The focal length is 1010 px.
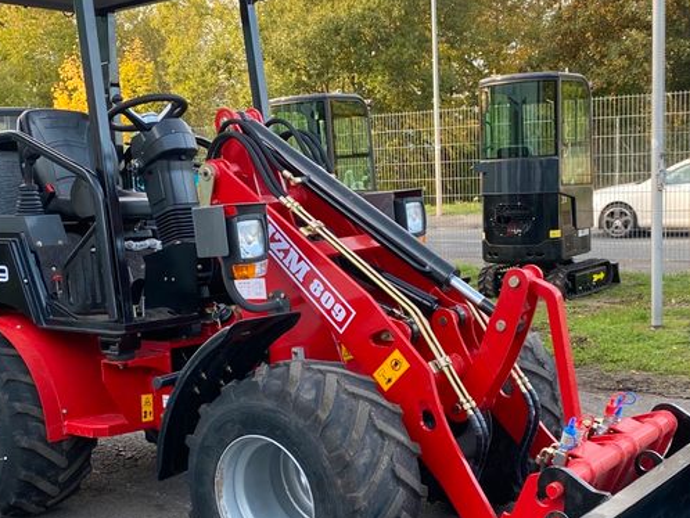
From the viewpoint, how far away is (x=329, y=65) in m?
30.7

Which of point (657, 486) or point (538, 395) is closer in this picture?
point (657, 486)

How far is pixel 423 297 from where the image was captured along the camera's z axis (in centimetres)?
457

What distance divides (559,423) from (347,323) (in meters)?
1.22

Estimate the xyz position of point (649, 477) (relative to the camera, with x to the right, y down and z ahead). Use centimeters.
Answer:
(109, 78, 357)

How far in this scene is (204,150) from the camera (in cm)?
557

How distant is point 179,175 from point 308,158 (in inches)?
30.4

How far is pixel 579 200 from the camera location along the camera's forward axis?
1274 centimetres

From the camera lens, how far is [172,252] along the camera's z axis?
201 inches

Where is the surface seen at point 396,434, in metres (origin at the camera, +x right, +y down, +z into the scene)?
(0.19, 0.65, 3.74)

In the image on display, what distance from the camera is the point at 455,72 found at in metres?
31.4

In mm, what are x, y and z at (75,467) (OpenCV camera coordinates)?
(-1396, 1083, 5255)

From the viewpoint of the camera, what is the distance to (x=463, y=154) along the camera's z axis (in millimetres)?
19622

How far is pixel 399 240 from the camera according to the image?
4.54 meters

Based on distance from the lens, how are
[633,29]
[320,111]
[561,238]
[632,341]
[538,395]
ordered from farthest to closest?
1. [633,29]
2. [320,111]
3. [561,238]
4. [632,341]
5. [538,395]

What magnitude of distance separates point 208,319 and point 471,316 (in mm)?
1463

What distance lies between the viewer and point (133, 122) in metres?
5.43

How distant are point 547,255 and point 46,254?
317 inches

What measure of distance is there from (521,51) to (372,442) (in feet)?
93.7

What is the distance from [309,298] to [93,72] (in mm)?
1561

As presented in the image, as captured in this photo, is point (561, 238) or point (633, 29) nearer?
point (561, 238)

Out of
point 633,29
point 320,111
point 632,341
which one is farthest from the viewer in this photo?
point 633,29

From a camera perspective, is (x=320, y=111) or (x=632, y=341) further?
(x=320, y=111)
